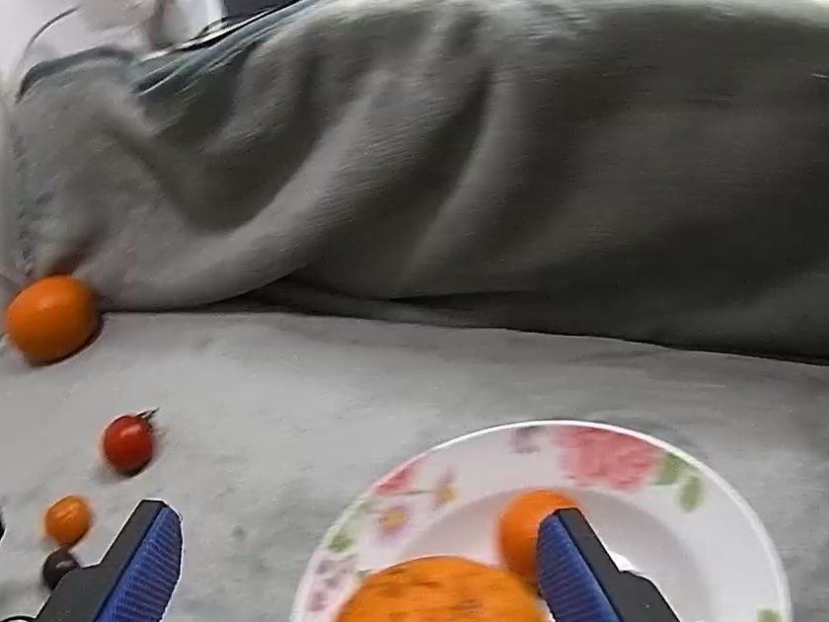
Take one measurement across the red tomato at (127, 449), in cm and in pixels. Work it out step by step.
Real size ~ 3.6 cm
Endpoints: (126, 413), (128, 477)
Size in the image = sqrt((128 - 126)**2 + (477 - 413)**2) = 64 px
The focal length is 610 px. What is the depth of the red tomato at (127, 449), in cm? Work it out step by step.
Depth = focal length * real size / size in the image = 610 * 3.6 / 64 = 34.3 cm
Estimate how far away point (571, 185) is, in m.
0.280
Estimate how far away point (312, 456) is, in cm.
31.3
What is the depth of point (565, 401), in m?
0.300
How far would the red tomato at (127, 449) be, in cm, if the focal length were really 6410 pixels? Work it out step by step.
Depth = focal length * real size / size in the image = 6410 * 3.6 / 64 = 360.6 cm
